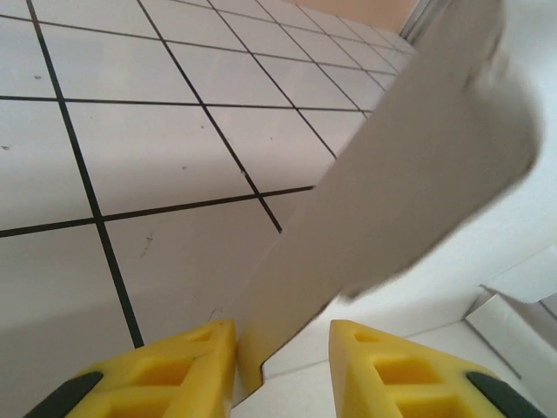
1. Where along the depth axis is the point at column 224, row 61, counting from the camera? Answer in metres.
0.344 metres
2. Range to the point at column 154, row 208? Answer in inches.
7.6 inches
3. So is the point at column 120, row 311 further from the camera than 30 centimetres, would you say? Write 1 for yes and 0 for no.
0
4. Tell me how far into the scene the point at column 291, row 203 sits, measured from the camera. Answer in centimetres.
24.2 centimetres
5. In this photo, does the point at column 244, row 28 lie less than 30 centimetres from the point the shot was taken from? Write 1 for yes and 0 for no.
0
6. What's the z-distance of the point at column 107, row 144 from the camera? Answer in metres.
0.211 metres
